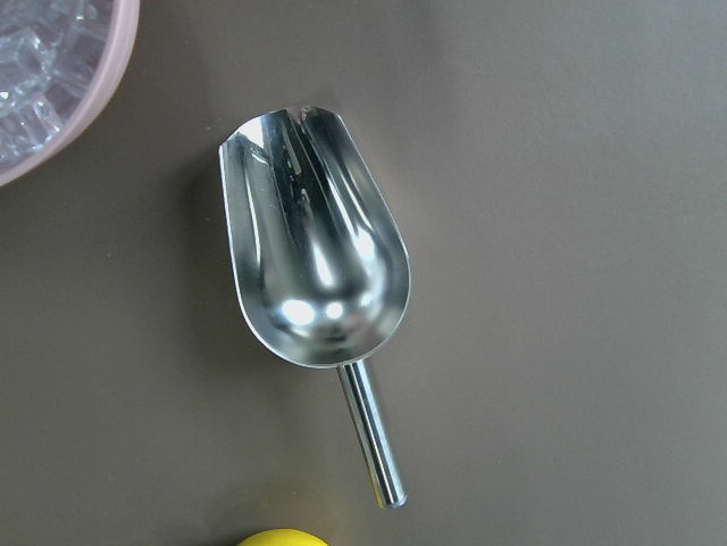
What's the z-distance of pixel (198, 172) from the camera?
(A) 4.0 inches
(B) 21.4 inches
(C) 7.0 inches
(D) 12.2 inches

D

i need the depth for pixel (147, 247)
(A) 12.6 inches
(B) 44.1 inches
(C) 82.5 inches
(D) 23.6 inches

A

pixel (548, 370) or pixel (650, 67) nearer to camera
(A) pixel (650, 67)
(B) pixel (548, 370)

A

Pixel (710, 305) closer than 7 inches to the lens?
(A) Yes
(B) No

B

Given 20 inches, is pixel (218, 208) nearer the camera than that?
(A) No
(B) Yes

B

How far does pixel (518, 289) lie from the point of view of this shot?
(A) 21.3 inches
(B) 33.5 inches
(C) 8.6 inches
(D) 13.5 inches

D

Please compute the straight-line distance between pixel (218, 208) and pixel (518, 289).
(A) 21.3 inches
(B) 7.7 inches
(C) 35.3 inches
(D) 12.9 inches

B

